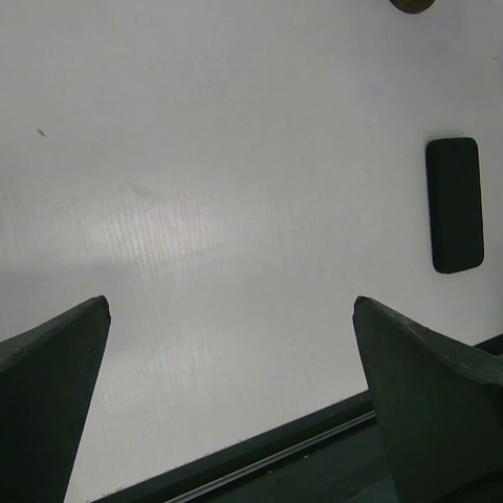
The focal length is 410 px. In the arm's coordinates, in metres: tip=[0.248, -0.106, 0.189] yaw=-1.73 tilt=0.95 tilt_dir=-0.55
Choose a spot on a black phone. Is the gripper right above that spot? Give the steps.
Black phone: at (453, 157)
Spot straight below the gripper: (120, 274)
Offset right in the picture ≈ 0.362 m
Offset up in the picture ≈ 0.118 m
Picture right, in the arm's axes = (cos(yaw), sin(yaw)) = (cos(-1.73), sin(-1.73)) = (-0.159, -0.987)
Picture up, in the arm's axes = (-sin(yaw), cos(yaw)) = (0.987, -0.159)
Move = offset right * picture right + offset up * picture up = 0.362 * (-0.159, -0.987) + 0.118 * (0.987, -0.159) = (0.059, -0.376) m
Goal = tip + move = (0.248, -0.106) + (0.059, -0.376) = (0.307, -0.482) m
Distance to move = sqrt(0.059^2 + (-0.376)^2) = 0.381 m
Lined up (within 0.02 m)? 0.381 >= 0.02, so no
